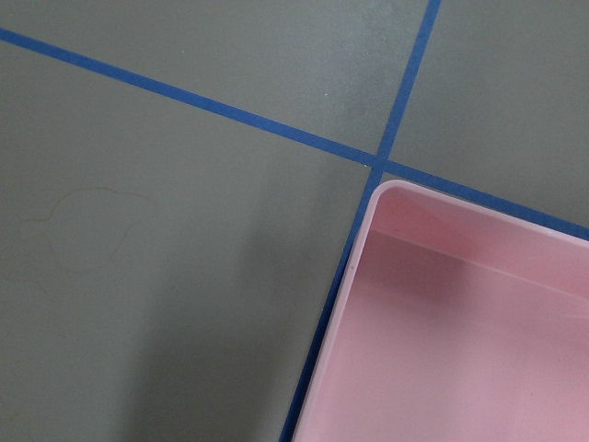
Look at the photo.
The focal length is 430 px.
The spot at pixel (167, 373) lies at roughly 12 inches from the camera.
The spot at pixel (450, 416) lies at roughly 12 inches from the camera.
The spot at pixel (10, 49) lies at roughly 14 inches from the camera.
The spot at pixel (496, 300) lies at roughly 13 inches from the camera.
